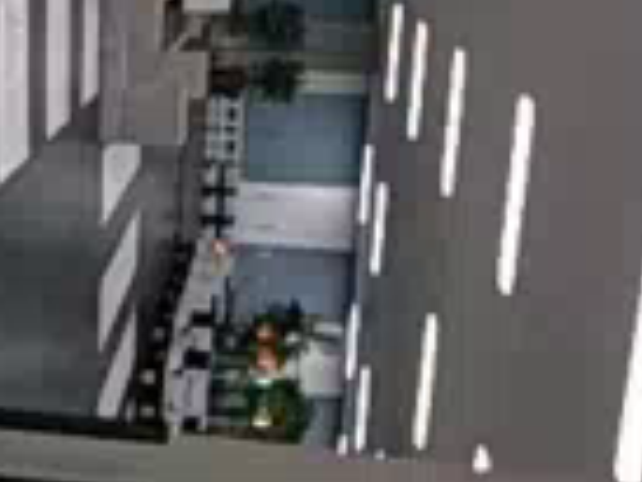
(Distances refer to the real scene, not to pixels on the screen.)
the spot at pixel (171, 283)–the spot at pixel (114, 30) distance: 523 cm.
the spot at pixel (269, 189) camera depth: 1242 cm.
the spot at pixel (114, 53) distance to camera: 659 cm.
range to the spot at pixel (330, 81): 1222 cm.
